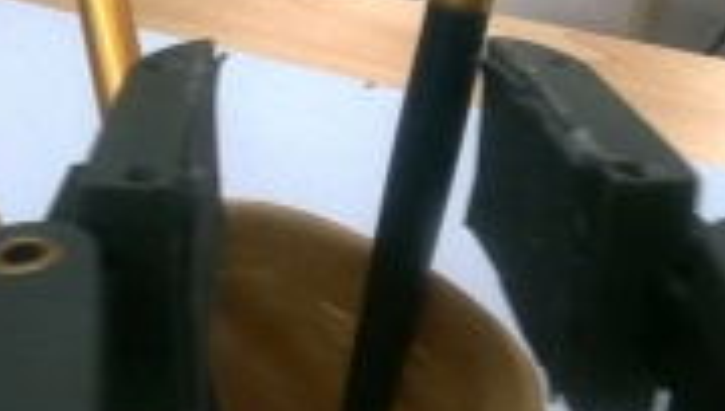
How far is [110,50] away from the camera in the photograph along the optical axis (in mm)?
117

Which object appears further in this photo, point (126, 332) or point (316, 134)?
point (316, 134)

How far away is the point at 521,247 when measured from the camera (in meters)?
0.095

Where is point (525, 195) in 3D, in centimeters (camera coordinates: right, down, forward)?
(1.7, -0.1, 9.2)

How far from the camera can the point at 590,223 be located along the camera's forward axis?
0.079m

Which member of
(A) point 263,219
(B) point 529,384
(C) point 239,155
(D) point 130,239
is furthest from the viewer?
(C) point 239,155

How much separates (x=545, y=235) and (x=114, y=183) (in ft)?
0.137

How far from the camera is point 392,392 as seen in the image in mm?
112

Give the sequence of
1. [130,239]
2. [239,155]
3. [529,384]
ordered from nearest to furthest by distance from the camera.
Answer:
[130,239] → [529,384] → [239,155]

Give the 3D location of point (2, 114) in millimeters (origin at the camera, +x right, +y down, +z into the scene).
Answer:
(-120, -30, 280)

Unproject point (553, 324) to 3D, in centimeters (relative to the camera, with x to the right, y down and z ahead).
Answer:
(1.8, 1.1, 8.7)

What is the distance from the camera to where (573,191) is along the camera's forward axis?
0.081 metres

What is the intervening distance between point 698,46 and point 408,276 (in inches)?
66.48

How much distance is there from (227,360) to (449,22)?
0.251 feet

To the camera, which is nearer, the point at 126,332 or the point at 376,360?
the point at 126,332

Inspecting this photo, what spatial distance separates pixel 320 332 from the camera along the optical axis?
13.3 centimetres

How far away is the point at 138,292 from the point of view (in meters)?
0.075

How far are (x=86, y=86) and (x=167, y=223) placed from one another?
238mm

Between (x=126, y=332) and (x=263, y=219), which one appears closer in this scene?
(x=126, y=332)

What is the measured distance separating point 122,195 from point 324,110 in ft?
0.704

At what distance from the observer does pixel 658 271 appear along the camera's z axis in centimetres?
8.1

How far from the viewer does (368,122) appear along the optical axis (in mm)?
280

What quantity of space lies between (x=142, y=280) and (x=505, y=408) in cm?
5.2
